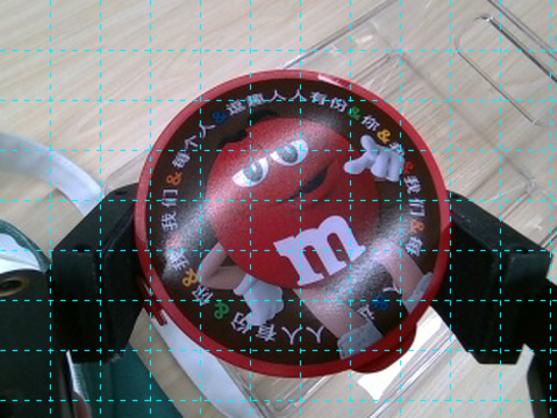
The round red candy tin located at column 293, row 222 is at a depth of 84 millimeters.
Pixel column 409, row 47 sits 322 millimeters from the camera.
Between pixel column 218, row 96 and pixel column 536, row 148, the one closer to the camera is pixel column 218, row 96.
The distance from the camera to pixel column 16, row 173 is 226 millimeters.
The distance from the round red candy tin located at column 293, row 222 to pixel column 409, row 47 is 295 millimeters.
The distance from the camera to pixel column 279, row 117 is 90 millimeters.
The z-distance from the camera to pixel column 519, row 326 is 78 millimeters.
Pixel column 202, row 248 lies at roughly 81 millimeters from the camera.
